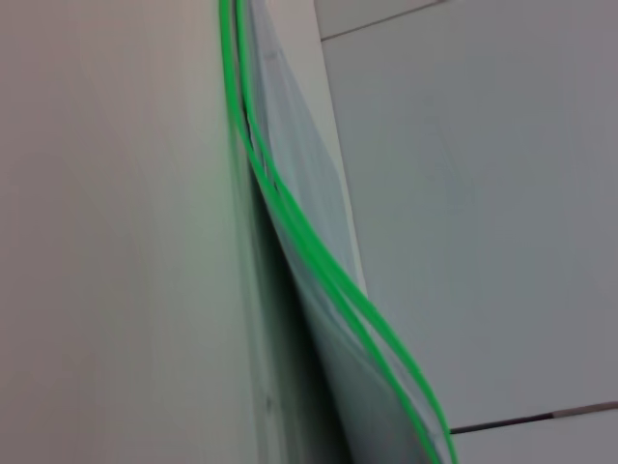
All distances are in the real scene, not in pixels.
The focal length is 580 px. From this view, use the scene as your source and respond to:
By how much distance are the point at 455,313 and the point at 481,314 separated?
19mm

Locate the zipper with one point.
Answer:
(291,207)

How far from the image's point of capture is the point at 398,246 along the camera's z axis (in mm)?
482

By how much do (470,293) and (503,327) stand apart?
3.5 cm

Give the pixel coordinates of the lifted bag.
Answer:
(323,251)

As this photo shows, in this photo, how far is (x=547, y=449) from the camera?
41.9 cm

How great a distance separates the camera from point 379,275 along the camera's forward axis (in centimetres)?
47.7

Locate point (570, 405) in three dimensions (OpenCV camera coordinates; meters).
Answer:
(0.182, 0.123, 0.422)

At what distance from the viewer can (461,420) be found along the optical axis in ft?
1.425

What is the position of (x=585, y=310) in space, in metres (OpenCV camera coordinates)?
(0.200, 0.057, 0.437)

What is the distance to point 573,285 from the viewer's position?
444 millimetres

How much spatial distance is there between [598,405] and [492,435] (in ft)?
0.250

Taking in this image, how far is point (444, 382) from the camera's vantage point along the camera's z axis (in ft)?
1.451

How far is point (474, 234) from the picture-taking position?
473 mm

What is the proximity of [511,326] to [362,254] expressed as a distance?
5.02 inches

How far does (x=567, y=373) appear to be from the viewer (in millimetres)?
427
